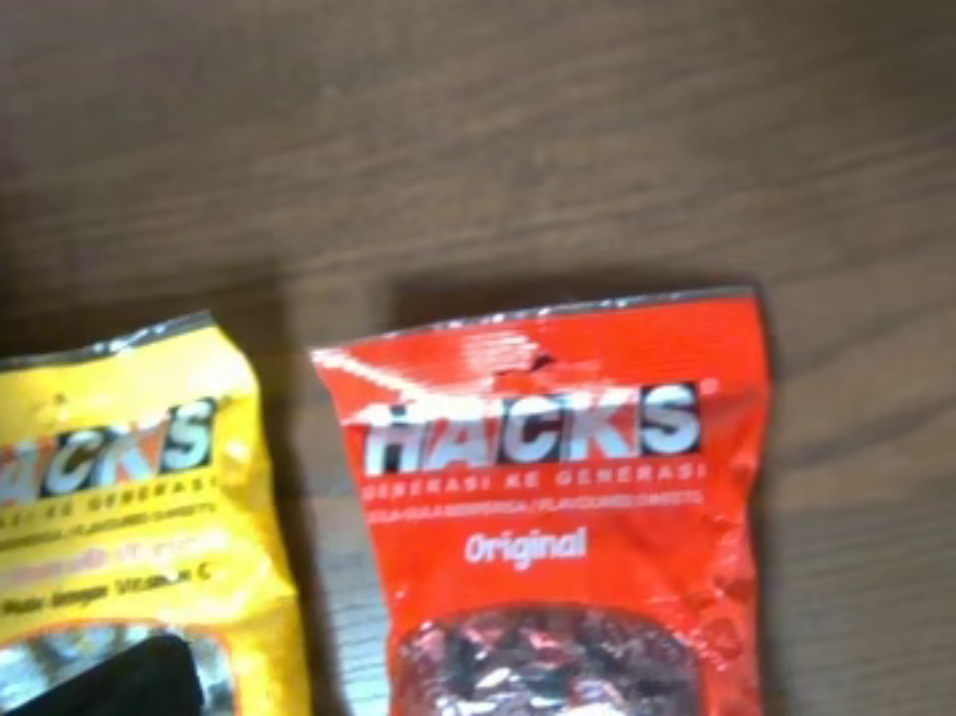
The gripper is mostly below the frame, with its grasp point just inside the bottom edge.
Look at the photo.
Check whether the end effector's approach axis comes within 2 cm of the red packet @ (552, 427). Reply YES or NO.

NO

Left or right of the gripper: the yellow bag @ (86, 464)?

left

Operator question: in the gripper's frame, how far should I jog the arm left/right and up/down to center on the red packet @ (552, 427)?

0.015 m to the left, then 0.029 m down

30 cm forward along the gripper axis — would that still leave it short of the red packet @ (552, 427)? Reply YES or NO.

NO

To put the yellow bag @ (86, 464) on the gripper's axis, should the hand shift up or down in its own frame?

down

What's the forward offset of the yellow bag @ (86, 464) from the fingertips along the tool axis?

around 0.132 m

